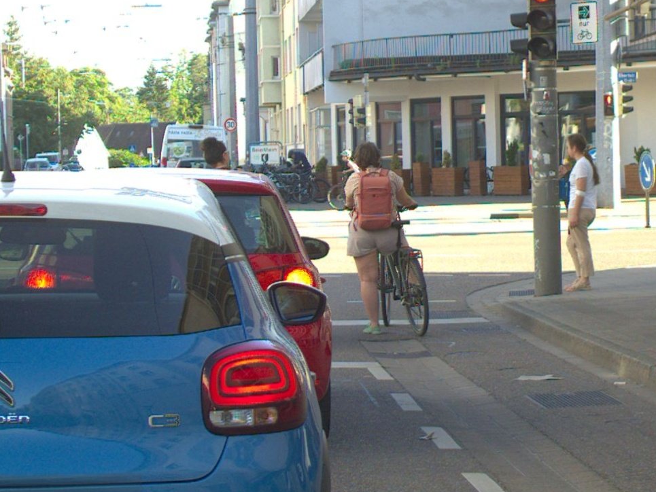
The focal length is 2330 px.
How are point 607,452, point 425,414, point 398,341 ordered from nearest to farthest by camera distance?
point 607,452 < point 425,414 < point 398,341

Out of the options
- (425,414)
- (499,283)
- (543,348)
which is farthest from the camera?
(499,283)

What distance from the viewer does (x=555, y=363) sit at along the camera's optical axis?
56.4ft

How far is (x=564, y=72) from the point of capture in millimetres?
69106

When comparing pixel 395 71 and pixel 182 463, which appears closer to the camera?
pixel 182 463

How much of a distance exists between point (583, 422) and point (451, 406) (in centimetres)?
143

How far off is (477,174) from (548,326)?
47.4 m

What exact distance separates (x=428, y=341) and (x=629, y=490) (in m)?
9.02

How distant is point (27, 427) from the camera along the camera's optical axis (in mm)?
5602

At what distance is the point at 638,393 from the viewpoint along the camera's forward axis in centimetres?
1497

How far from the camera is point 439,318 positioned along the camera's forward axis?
2169 cm

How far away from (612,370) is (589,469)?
495 centimetres

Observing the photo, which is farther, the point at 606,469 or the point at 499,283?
the point at 499,283

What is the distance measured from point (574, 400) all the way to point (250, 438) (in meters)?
9.08

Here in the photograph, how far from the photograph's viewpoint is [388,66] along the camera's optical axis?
73764 millimetres

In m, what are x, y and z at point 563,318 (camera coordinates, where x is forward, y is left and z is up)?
(19.84, -2.00, -0.61)

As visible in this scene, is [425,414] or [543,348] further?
[543,348]

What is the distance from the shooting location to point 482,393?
51.2 feet

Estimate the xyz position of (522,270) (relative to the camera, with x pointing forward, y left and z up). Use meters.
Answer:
(28.63, -2.38, -0.30)

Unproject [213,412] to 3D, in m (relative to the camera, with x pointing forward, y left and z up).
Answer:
(5.66, 0.28, -0.40)

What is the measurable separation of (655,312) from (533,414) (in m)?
5.93

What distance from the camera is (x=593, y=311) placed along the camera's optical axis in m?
20.4

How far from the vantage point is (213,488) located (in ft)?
18.5
